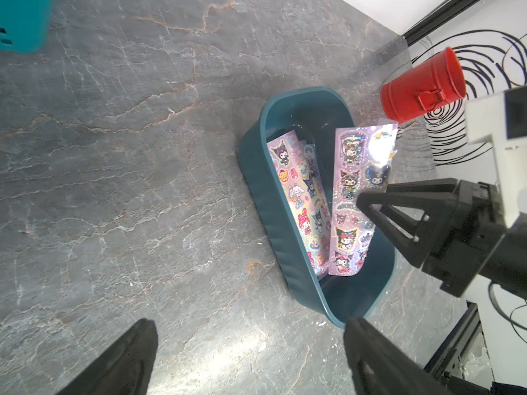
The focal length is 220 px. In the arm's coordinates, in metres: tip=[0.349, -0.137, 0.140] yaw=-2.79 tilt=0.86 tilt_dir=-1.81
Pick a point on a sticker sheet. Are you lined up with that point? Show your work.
Sticker sheet: pixel (363, 146)
Where the gripper would land if it went straight down: (169, 288)
Offset right in the image ≈ 0.155 m
Offset up in the image ≈ 0.127 m
Image right, in the arm's axes = (cos(yaw), sin(yaw)) = (cos(-2.79), sin(-2.79)) = (-0.939, -0.344)
Image up, in the arm's axes = (-sin(yaw), cos(yaw)) = (0.344, -0.939)
Move = offset right * image right + offset up * image up = 0.155 * (-0.939, -0.344) + 0.127 * (0.344, -0.939) = (-0.102, -0.173) m
Goal = tip + move = (0.349, -0.137) + (-0.102, -0.173) = (0.247, -0.310) m
Length of the move = sqrt((-0.102)^2 + (-0.173)^2) = 0.201 m
Lined up (within 0.02 m)? 0.201 >= 0.02, so no
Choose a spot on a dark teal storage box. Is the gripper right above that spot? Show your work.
Dark teal storage box: pixel (310, 110)
Where the gripper would land if it went straight down: (169, 288)
Offset right in the image ≈ 0.161 m
Offset up in the image ≈ 0.204 m
Image right, in the arm's axes = (cos(yaw), sin(yaw)) = (cos(-2.79), sin(-2.79)) = (-0.939, -0.344)
Image up, in the arm's axes = (-sin(yaw), cos(yaw)) = (0.344, -0.939)
Move = offset right * image right + offset up * image up = 0.161 * (-0.939, -0.344) + 0.204 * (0.344, -0.939) = (-0.081, -0.247) m
Goal = tip + move = (0.349, -0.137) + (-0.081, -0.247) = (0.268, -0.384) m
Length of the move = sqrt((-0.081)^2 + (-0.247)^2) = 0.260 m
Lined up (within 0.02 m)? 0.260 >= 0.02, so no
